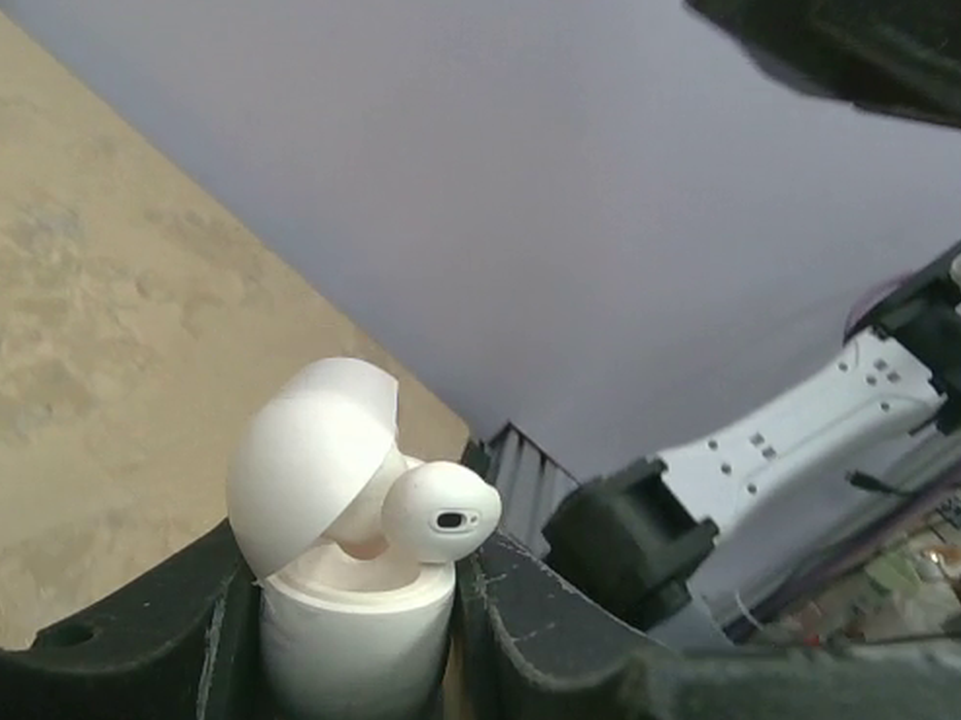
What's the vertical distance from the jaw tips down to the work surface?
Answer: 21 centimetres
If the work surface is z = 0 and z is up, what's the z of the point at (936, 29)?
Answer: 35 centimetres
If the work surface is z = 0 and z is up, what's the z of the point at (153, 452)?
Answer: 0 centimetres
